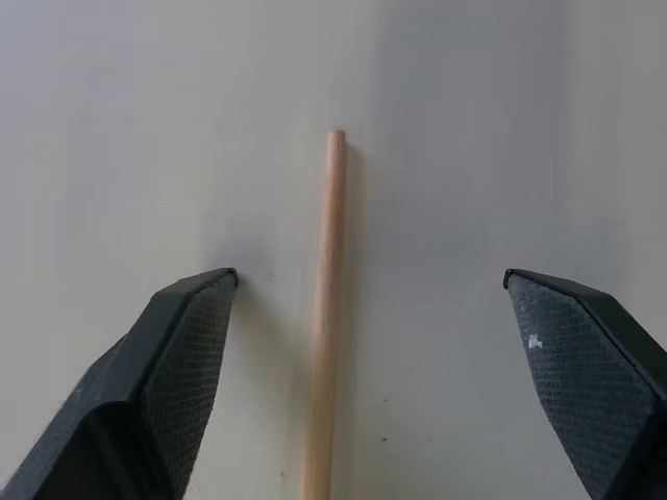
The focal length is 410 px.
the spot at (244,281) depth value	105 mm
the spot at (521,277) distance to camera	94 mm
sensor-to-spot at (615,196) distance	113 mm
lens-to-spot at (403,399) distance	103 mm
